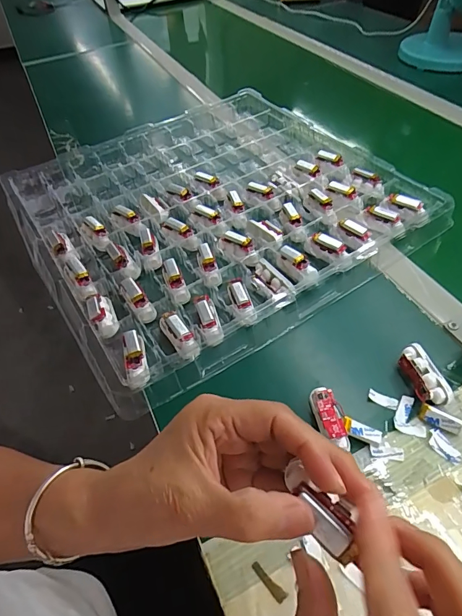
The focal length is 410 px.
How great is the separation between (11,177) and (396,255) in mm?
561

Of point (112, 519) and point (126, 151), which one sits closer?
point (112, 519)

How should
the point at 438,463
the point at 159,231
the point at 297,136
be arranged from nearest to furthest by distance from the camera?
the point at 438,463 < the point at 159,231 < the point at 297,136

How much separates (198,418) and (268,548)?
0.153 meters

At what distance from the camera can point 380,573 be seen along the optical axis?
0.156 meters

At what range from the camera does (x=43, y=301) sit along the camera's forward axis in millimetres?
1567

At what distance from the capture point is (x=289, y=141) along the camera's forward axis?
0.669m

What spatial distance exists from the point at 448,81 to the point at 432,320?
2.394 ft

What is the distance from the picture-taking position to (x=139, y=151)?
2.243ft

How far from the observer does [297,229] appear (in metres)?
0.508

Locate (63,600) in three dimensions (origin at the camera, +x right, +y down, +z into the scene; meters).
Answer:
(-0.151, 0.263, 0.372)

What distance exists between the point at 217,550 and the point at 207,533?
14.1 cm

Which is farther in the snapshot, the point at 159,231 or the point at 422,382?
the point at 159,231

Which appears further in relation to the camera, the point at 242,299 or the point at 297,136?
the point at 297,136

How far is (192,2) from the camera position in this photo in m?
1.443

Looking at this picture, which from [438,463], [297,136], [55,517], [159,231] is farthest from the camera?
[297,136]

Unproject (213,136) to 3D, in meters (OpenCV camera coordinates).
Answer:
(-0.029, -0.292, 0.686)

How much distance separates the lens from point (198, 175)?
0.598 m

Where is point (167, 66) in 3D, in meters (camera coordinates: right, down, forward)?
(-0.161, -0.612, 1.023)

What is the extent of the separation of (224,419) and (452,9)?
3.291ft

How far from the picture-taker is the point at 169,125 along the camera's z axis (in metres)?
0.704

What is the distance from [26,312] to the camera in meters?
1.547
